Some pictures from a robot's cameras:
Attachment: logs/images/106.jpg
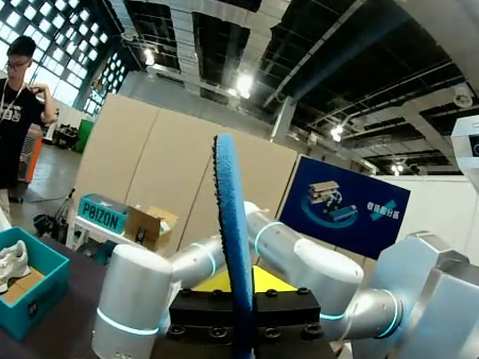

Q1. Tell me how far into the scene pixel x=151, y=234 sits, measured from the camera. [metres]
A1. Around 1.49 m.

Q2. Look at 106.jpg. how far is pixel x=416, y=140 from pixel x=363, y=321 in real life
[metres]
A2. Around 8.46 m.

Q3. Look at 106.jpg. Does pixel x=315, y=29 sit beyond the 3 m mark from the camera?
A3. Yes.

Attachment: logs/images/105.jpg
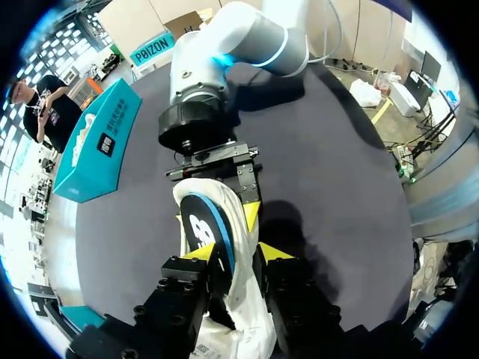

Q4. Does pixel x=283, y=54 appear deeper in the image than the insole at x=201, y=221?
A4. Yes.

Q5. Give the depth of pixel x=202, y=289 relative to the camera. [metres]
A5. Around 0.07 m.

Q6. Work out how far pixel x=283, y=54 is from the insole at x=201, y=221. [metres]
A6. Around 0.26 m.

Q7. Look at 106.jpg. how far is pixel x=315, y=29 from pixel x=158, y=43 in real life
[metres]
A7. Around 5.94 m.

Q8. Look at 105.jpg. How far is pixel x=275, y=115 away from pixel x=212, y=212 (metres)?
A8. Around 0.25 m.

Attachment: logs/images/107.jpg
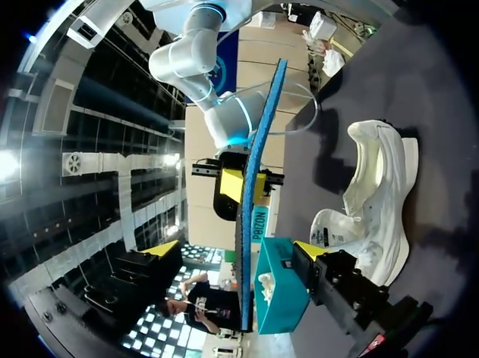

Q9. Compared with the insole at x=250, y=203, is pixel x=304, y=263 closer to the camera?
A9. Yes.

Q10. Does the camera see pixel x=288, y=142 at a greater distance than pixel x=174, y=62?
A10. Yes.

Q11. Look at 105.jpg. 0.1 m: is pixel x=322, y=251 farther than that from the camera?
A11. Yes.

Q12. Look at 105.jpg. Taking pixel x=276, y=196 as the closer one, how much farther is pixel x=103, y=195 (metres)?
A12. Around 0.10 m.

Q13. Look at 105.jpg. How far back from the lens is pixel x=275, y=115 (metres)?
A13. Around 0.29 m.

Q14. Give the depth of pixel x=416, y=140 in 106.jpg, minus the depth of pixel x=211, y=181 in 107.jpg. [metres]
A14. 3.74 m.

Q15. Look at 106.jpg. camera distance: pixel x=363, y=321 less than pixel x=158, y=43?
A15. Yes.

